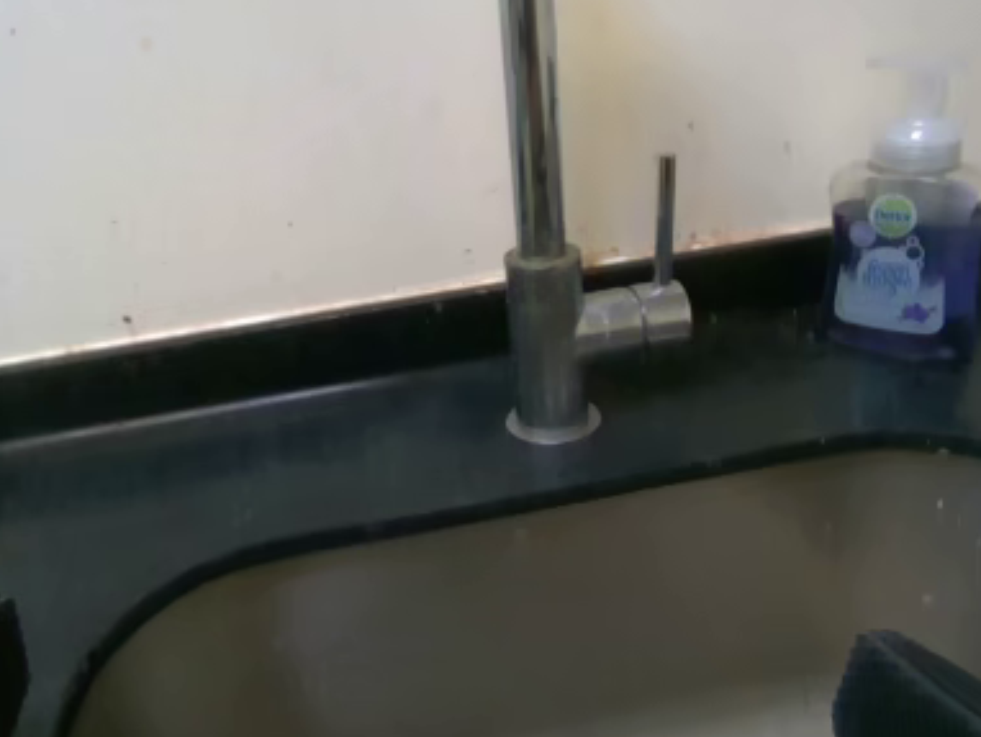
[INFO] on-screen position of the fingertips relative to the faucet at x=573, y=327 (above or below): below
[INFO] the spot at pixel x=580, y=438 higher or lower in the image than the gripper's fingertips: higher
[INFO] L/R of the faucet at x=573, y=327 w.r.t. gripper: right
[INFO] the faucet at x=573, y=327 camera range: 42.3 centimeters
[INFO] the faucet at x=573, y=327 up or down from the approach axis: down
